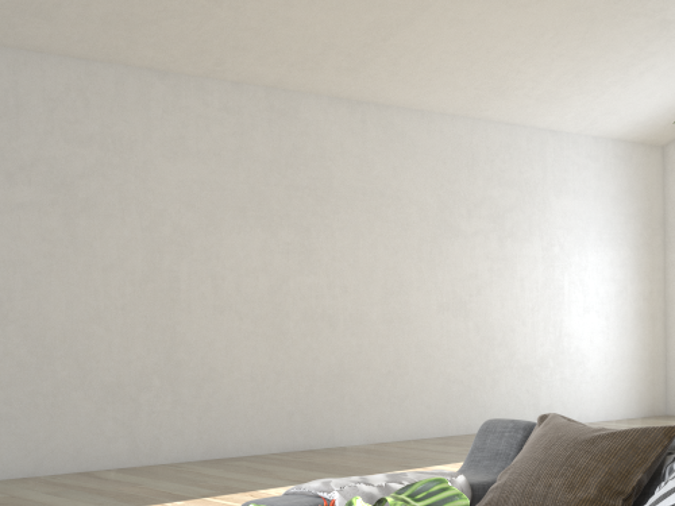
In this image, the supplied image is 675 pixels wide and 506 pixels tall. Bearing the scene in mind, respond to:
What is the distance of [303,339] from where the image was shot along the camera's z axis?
933 cm

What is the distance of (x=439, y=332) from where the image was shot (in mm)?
10160

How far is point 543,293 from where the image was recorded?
10.9 m

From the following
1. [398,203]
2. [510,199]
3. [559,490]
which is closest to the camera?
[559,490]

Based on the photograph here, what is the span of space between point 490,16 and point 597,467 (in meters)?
6.59

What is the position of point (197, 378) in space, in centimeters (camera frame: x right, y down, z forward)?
(-99, 91, 878)

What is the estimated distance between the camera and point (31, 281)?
8.12 m

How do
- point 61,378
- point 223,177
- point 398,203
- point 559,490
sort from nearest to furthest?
point 559,490 < point 61,378 < point 223,177 < point 398,203

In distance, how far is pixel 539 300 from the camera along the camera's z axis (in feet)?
35.8

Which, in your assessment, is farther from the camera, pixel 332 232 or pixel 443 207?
pixel 443 207

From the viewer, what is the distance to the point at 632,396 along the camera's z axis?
458 inches

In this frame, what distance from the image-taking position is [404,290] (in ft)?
32.7

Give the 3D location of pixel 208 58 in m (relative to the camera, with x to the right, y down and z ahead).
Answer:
(-0.89, -1.36, 8.72)

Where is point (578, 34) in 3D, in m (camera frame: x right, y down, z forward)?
(1.92, -1.75, 9.50)

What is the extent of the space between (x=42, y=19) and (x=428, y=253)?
3.72 meters

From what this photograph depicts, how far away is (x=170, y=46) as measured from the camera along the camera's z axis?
27.8 feet

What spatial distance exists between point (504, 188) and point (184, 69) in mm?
3271

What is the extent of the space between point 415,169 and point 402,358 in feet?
5.20

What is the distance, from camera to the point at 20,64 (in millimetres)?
8159

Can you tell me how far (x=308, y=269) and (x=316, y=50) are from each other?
1.67 metres

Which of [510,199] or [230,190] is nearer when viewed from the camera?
[230,190]

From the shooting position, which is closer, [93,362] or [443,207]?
[93,362]

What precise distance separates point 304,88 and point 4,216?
8.31 feet
